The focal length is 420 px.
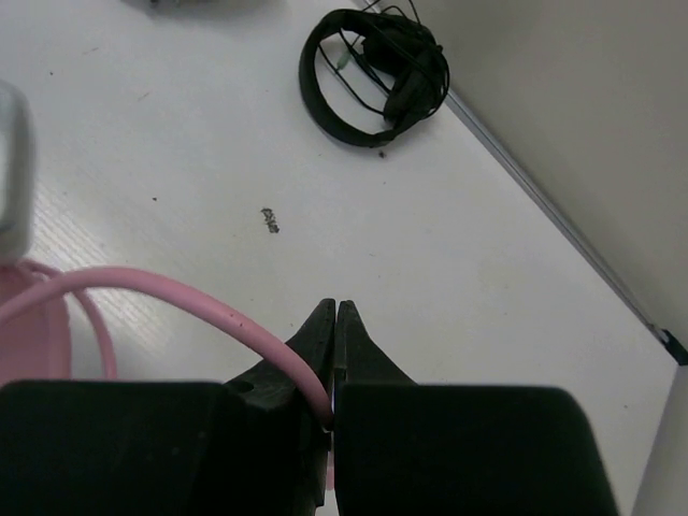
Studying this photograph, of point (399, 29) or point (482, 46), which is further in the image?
point (482, 46)

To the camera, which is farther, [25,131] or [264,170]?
[264,170]

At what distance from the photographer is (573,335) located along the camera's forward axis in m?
0.553

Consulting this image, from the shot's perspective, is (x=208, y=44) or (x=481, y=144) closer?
(x=208, y=44)

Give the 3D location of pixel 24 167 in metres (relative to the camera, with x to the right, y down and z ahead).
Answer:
(-0.083, -0.022, 0.105)

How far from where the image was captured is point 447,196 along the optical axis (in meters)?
0.534

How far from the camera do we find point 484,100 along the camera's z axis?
594 millimetres

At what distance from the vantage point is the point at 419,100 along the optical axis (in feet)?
1.590

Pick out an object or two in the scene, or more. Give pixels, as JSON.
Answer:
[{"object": "thin pink cable", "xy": [172, 295]}]

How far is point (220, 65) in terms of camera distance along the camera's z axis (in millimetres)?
458

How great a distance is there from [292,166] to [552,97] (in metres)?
0.340

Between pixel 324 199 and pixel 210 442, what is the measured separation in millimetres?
438

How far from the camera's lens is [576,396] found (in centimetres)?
52.6

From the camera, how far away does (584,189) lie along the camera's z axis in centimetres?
58.0

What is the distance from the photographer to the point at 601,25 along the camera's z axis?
0.445 m

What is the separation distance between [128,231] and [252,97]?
19.8cm

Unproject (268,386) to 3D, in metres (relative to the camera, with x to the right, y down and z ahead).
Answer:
(-0.015, 0.023, 0.074)

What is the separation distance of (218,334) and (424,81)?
35.0 centimetres
